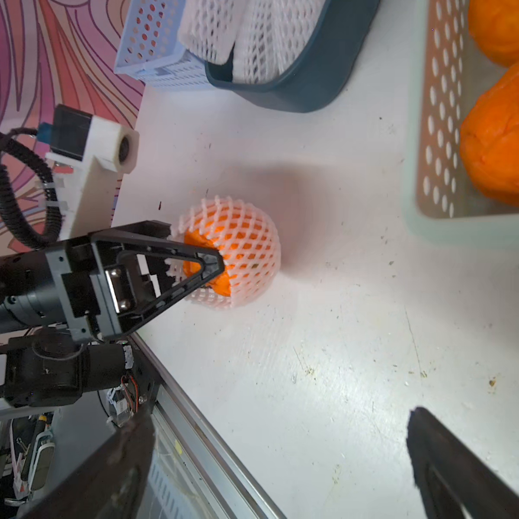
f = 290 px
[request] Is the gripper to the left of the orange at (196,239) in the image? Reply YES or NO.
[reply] NO
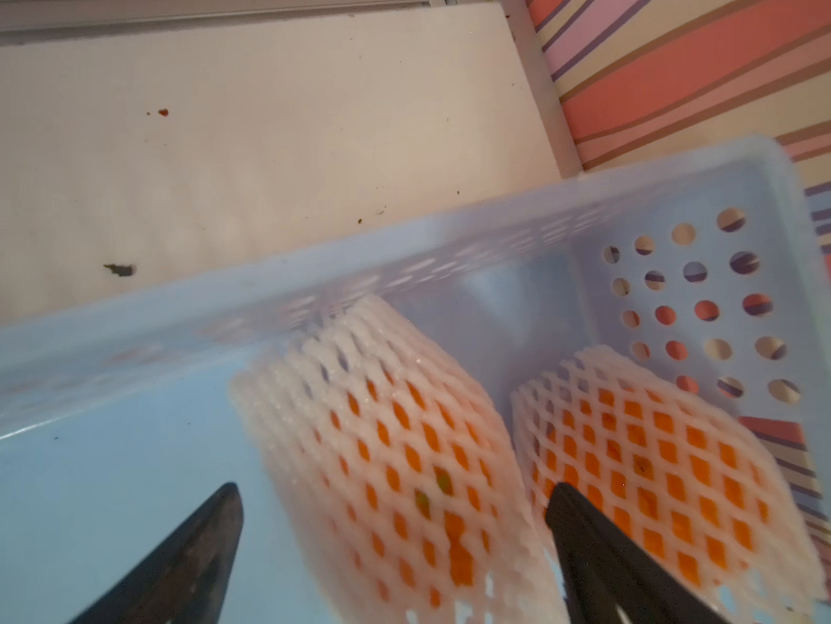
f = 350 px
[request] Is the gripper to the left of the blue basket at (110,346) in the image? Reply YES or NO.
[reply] NO
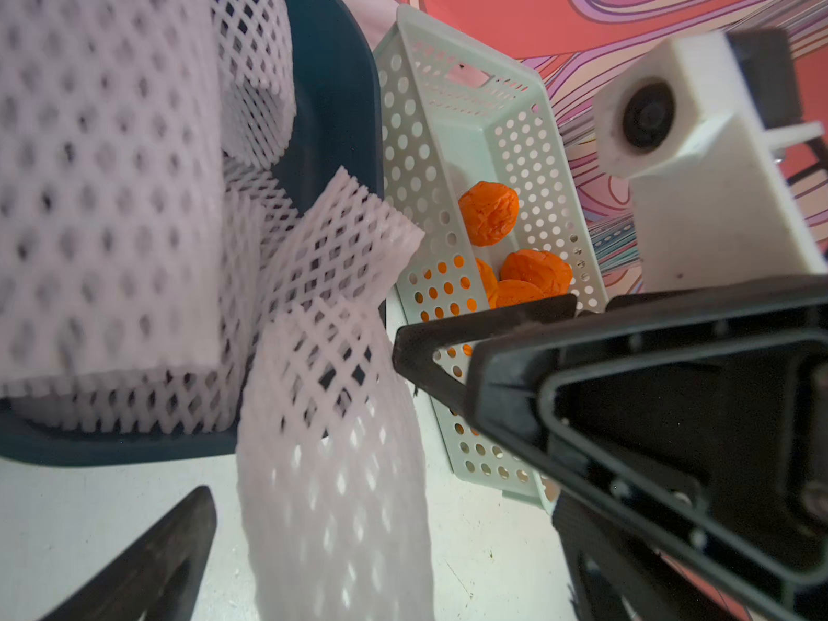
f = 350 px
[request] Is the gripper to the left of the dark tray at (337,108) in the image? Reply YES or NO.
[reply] NO
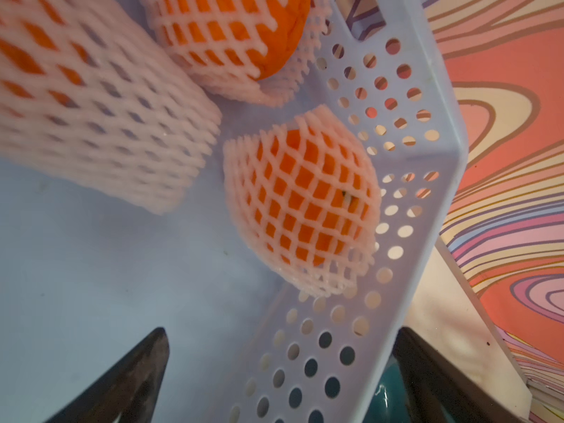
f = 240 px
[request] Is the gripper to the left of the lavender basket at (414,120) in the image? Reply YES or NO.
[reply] YES
